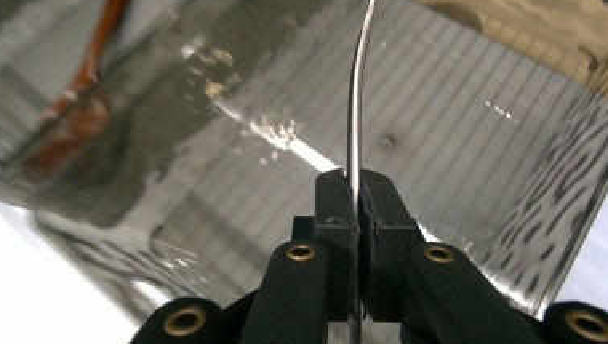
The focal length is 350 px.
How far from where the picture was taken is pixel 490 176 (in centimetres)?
18.9

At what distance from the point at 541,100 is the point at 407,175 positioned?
0.095m

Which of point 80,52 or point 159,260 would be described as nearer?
point 159,260

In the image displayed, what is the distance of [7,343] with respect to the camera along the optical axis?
0.599ft

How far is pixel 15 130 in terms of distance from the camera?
0.748 ft

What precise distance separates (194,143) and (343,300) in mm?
157

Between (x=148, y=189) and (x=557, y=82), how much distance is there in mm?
252

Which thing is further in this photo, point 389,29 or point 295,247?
point 389,29

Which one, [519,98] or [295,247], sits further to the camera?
[519,98]

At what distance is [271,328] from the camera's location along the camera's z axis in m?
0.051

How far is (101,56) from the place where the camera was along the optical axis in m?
0.229

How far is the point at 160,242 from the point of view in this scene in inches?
7.65

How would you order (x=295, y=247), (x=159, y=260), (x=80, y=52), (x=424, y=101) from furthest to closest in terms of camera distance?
(x=80, y=52) → (x=424, y=101) → (x=159, y=260) → (x=295, y=247)

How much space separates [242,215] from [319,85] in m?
0.092

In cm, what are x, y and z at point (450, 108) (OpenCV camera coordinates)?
(8.8, -3.8, 20.6)

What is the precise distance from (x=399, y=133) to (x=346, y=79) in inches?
1.90

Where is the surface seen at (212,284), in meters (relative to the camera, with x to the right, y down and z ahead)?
(-0.048, 0.059, 0.184)

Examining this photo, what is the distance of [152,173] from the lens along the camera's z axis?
7.92 inches

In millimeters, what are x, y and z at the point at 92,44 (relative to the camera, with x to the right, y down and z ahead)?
(-139, -84, 231)

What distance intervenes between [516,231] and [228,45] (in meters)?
0.193

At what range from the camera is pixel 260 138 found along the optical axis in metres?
0.210

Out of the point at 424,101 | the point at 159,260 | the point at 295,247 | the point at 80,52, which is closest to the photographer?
the point at 295,247

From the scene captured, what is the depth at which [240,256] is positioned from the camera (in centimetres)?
18.8
